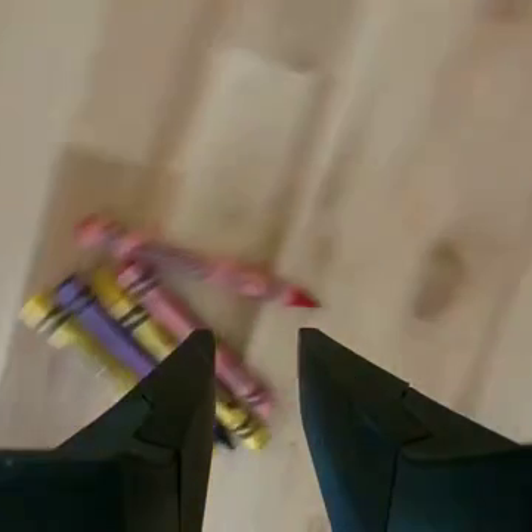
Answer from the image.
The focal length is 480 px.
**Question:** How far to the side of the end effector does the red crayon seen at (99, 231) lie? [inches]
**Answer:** 2.1 inches to the left to line up with the red crayon seen at (99, 231).

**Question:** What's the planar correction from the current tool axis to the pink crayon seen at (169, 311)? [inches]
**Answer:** The alignment correction needed for the pink crayon seen at (169, 311) in the gripper's frame is 1.1 inches to the left and 0.8 inches down.

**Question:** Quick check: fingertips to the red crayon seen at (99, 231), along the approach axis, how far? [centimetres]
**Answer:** It's 7.4 centimetres.

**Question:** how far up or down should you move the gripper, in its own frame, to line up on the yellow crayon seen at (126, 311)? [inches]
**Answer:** The up/down move of the end effector in its own frame that lines it up with the yellow crayon seen at (126, 311) is 0.8 inches down.

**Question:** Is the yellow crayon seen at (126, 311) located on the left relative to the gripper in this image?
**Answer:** Yes

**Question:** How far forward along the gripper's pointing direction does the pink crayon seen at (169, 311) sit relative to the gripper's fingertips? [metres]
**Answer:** Something like 0.067 metres.

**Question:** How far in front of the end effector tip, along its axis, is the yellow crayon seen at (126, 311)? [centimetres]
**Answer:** 6.7 centimetres forward.

